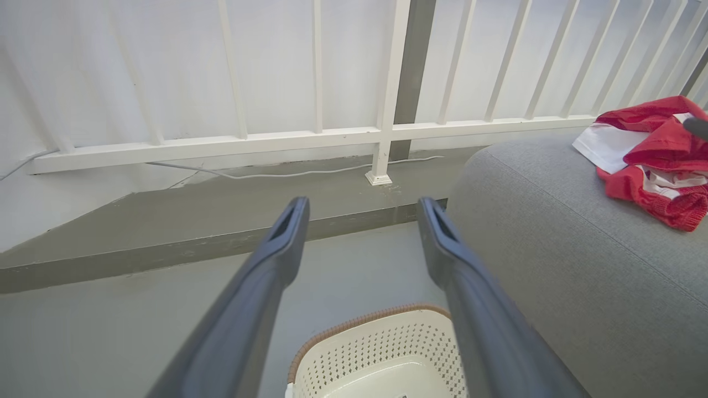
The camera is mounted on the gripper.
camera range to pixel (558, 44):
84.4 centimetres
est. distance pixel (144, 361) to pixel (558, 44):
136.4 centimetres
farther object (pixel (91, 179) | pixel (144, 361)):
pixel (91, 179)
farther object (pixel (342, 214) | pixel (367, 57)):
pixel (367, 57)
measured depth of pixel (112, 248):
59.3 centimetres
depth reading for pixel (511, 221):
49.4 centimetres
